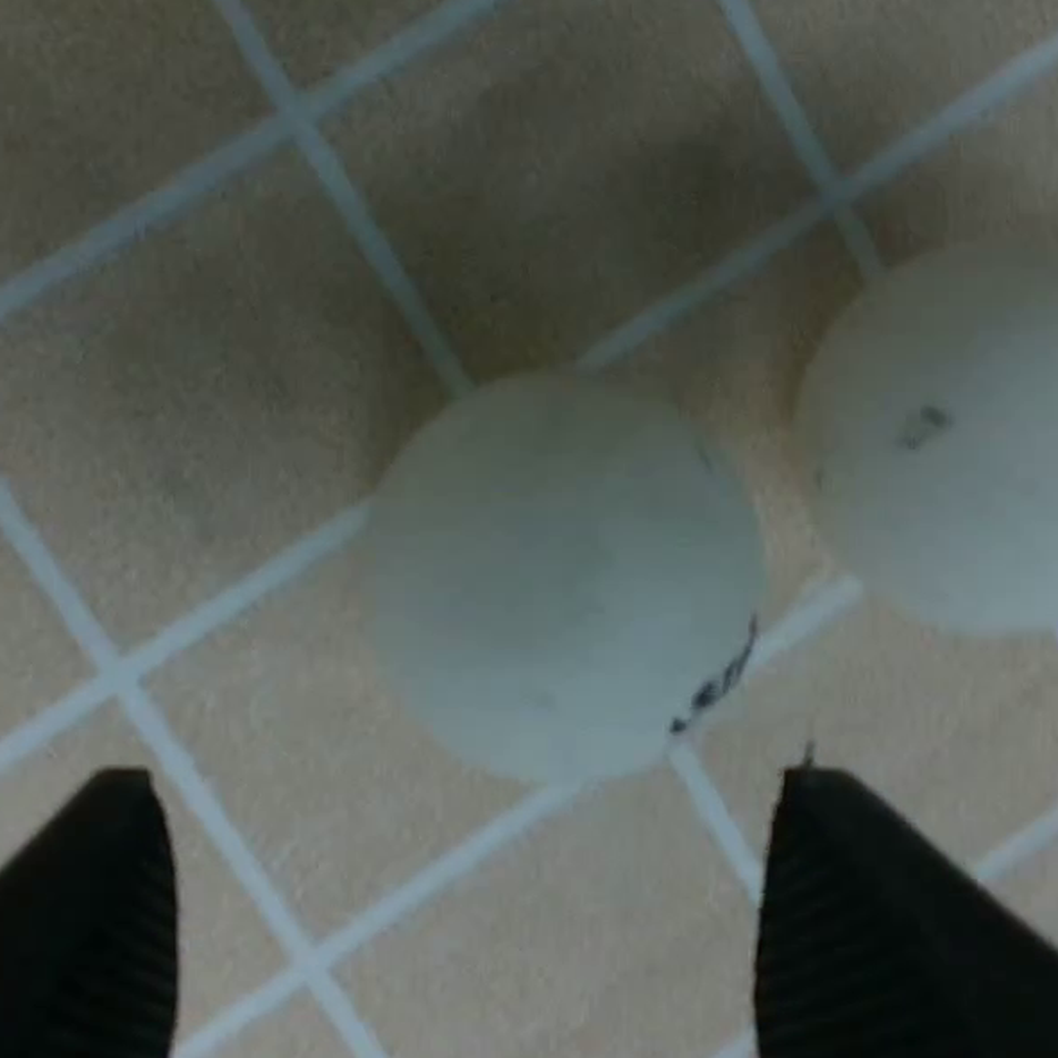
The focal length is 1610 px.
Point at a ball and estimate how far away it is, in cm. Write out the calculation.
Location: (564, 529)
Edge pixels: (565, 376), (565, 781)
Apparent size = 781 − 376 = 405 px
Physical size ≈ 3.8 cm
Depth = focal length × physical size / apparent size = 1610 × 3.8 / 405 = 15.1 cm
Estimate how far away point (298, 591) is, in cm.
17.6
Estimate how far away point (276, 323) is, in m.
0.17
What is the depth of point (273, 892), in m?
0.18
